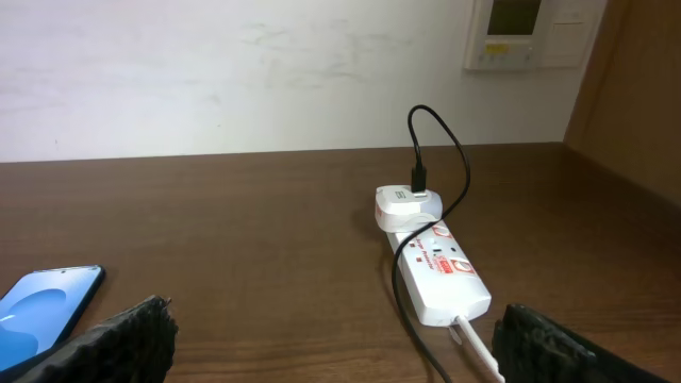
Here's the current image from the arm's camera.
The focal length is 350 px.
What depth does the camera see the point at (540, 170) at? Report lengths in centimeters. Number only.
57.0
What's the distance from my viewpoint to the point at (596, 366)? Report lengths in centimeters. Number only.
6.1
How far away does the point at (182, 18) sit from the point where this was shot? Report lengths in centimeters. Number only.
49.8
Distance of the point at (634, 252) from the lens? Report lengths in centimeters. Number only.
38.9
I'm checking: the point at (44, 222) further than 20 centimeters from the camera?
Yes
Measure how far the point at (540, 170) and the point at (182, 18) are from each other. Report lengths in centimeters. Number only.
60.7
